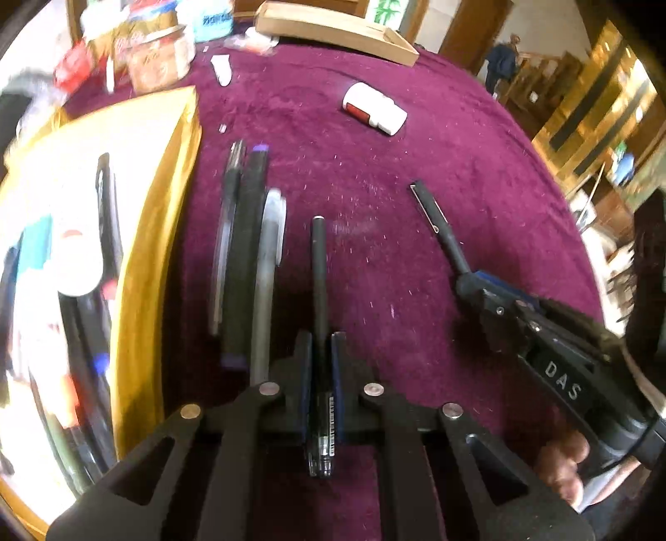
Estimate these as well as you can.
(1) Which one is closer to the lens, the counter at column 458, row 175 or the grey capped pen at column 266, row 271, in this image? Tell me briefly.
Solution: The grey capped pen is closest.
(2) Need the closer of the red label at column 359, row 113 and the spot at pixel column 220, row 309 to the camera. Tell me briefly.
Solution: Should be the spot at pixel column 220, row 309.
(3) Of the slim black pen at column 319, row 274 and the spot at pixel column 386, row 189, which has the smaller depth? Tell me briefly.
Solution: It looks like the slim black pen at column 319, row 274 is nearer.
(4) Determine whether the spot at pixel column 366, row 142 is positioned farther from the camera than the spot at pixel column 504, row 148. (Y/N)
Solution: N
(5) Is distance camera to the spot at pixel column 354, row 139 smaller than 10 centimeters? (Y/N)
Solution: N
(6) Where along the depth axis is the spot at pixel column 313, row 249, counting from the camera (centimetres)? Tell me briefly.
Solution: Roughly 14.4 centimeters from the viewpoint.
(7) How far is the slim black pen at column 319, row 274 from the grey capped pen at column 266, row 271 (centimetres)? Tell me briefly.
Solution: Just about 2.8 centimeters.
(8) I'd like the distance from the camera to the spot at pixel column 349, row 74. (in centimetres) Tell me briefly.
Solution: About 27.8 centimeters from the camera.
